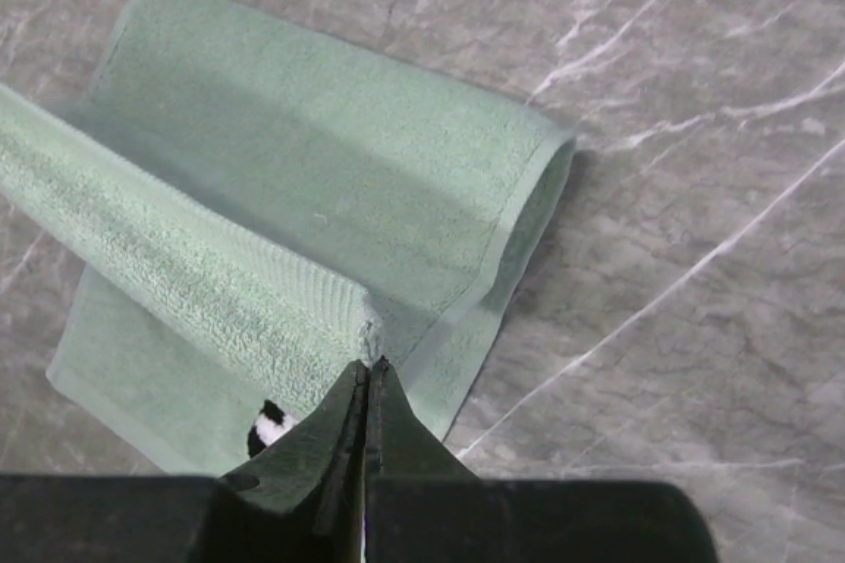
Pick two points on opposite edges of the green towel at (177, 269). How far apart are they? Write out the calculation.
True span ≈ 26.5 cm
Edges: (120, 435), (267, 16)
Span in pixels = √((267 − 120)² + (435 − 16)²) = 444 px
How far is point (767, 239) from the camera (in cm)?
23.4
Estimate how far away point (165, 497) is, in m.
0.033
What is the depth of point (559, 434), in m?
0.264
